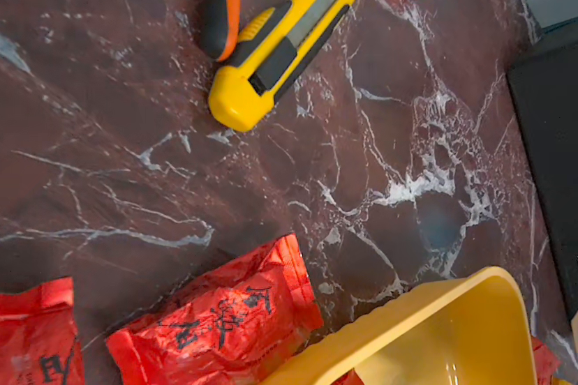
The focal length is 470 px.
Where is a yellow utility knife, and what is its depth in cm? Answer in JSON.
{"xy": [283, 38], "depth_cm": 25.4}
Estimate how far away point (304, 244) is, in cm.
28.5
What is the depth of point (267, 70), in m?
0.24
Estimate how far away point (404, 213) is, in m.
0.36
